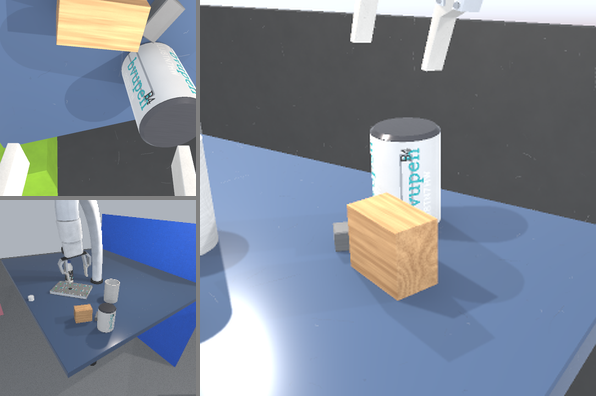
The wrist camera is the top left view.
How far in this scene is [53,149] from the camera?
160.1 cm

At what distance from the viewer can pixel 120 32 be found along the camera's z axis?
24.5 centimetres

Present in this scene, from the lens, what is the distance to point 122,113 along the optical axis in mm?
411

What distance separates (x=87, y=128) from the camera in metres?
0.425

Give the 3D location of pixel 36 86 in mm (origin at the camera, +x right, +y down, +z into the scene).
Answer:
(-78, -16, 358)

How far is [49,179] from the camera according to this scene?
142.4 cm

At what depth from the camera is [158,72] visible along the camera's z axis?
285 millimetres

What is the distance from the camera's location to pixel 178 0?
30.0 cm

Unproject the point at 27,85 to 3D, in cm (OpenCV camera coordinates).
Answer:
(-9.0, -1.6, 35.6)

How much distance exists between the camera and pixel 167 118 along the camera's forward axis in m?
0.264

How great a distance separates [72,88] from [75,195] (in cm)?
44.4

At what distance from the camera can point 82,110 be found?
39.8cm

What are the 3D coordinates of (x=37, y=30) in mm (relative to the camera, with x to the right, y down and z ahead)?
(-67, -74, 307)

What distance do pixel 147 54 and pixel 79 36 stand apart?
0.100 metres
